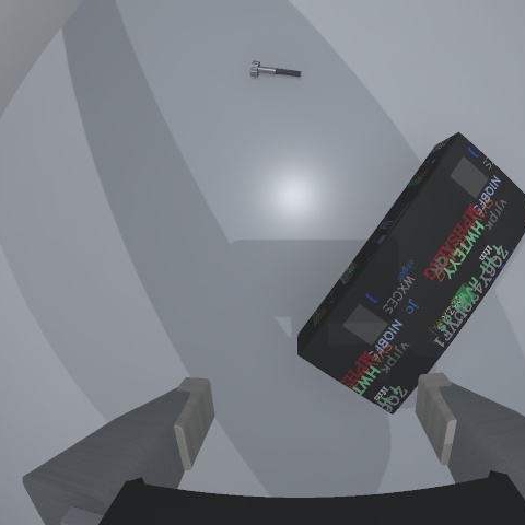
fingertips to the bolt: 171 mm
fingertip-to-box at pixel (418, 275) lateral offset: right by 50 mm
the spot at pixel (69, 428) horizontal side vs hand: left
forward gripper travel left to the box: 56 mm
